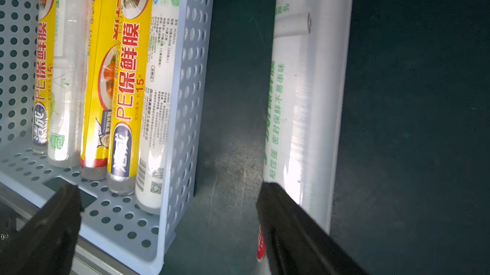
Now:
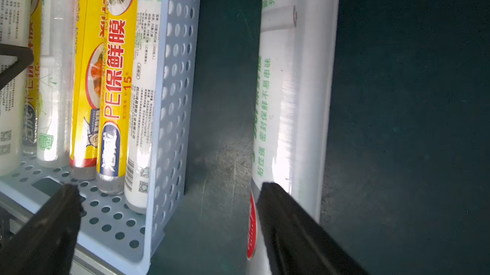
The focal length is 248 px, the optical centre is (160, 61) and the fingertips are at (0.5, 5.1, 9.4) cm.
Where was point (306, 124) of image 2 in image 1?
[318, 128]
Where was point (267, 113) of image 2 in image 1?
[280, 117]
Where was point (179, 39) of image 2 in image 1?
[193, 43]
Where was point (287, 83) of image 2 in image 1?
[300, 87]
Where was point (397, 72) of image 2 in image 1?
[407, 79]
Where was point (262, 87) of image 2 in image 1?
[275, 91]
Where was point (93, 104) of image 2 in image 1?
[105, 105]
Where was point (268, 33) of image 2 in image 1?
[282, 39]
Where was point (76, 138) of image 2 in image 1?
[87, 138]
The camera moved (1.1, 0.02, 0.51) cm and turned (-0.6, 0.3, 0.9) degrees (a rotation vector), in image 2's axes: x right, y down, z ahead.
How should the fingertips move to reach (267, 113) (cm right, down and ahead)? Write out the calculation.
Match in image 1: (280, 117)
Lens distortion: small
Without the rotation = (280, 117) rotated by (0.6, -0.3, -0.9) degrees = (279, 112)
Shift in x = 279 - 267 = 12 px
Pixels from centre = 279 - 160 = 119 px
Depth = (focal length × move right - pixels from centre × move ahead) / shift = (248 × 1.1 - 119 × 0.51) / 12 = (272.8 - 60.69) / 12 = 212.11 / 12 = 17.7 cm
Right of the camera ≈ 7.6 cm
Down from the camera ≈ 3.5 cm
From the fingertips = (right, down, depth) - fingertips = (7.6, 3.5, 17.7) - (0.5, 5.1, 9.4) = (7.1, -1.6, 8.3) cm
Between the fingers? no
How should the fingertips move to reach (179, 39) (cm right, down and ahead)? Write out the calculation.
Match in image 1: (193, 43)
Lens distortion: small, but non-square pixels can throw off triangulation
Depth by eye ≈ 19.5 cm
Right of the camera = (x - centre x) × depth / focal length = (179 - 160) × 19.5 / 248 = 1.5 cm
Down from the camera = (y - centre y) × depth / focal length = (39 - 61) × 19.5 / 248 = -1.7 cm
From the fingertips = (right, down, depth) - fingertips = (1.5, -1.7, 19.5) - (0.5, 5.1, 9.4) = (1.0, -6.8, 10.1) cm
Between the fingers? no
